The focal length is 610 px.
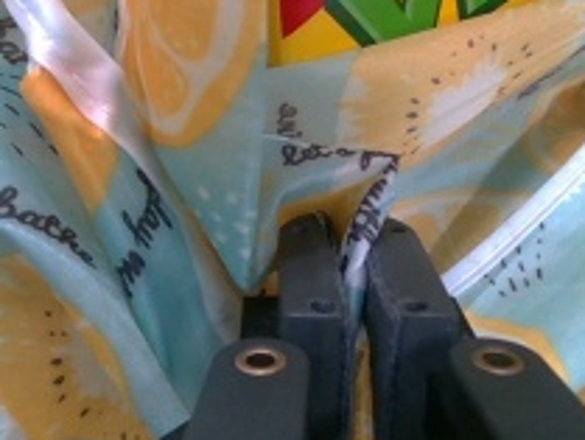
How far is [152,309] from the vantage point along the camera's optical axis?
3.53 inches

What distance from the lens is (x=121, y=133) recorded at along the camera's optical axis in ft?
0.28

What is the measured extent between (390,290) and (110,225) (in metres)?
0.04

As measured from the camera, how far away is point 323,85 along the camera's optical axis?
9.3cm

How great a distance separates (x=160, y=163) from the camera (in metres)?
0.09

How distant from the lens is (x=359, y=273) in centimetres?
8.6

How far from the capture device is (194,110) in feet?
0.28

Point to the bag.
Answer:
(34, 259)

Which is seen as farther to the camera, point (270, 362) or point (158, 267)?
point (158, 267)

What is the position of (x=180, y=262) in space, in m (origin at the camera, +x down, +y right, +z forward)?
(0.006, -0.017, 0.091)

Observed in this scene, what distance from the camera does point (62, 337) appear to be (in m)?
0.09

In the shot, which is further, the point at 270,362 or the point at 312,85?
the point at 312,85

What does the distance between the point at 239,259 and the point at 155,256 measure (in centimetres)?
1.2

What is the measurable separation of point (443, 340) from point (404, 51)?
49 mm

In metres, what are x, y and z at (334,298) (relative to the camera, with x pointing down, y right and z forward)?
(0.010, 0.005, 0.076)

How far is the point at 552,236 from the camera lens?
0.343ft
